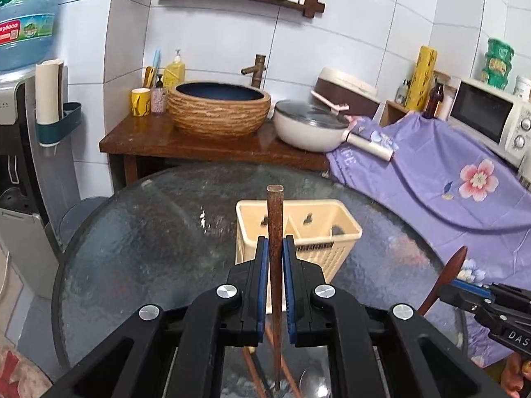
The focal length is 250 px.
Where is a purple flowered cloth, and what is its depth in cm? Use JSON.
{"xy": [462, 181], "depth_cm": 74.5}
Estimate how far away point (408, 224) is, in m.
0.605
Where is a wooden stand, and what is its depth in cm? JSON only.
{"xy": [195, 144], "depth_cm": 77.5}
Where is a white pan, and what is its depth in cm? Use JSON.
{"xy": [309, 128], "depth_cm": 80.6}
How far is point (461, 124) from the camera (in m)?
0.881
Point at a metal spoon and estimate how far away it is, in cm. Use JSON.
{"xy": [314, 389], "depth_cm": 21.9}
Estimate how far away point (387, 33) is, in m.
1.081
